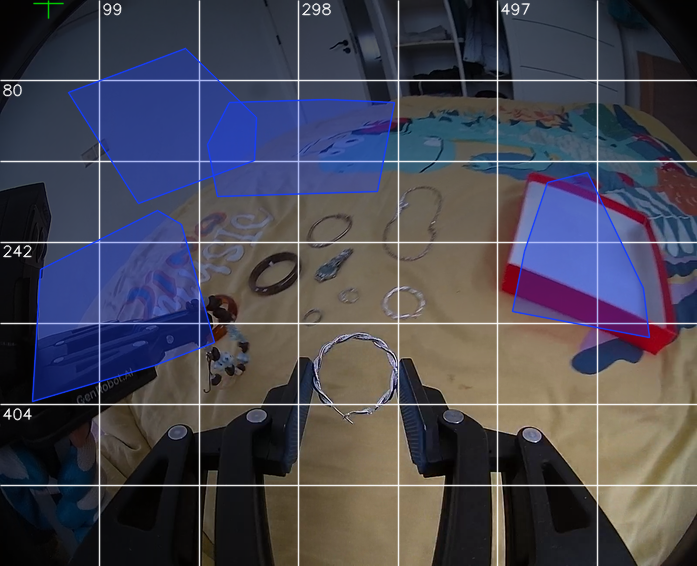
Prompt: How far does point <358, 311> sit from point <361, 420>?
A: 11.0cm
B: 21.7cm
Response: A: 11.0cm

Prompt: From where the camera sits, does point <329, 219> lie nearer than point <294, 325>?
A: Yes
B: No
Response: B: No

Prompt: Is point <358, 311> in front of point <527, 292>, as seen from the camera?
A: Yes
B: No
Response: B: No

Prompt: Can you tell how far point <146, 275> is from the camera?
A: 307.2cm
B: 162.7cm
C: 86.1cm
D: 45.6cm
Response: D: 45.6cm

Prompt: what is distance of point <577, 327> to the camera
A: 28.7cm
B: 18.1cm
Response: B: 18.1cm

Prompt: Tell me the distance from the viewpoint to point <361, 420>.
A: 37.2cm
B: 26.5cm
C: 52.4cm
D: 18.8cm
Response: D: 18.8cm

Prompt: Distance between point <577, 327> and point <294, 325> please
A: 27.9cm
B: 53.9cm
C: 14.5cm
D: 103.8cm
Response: A: 27.9cm

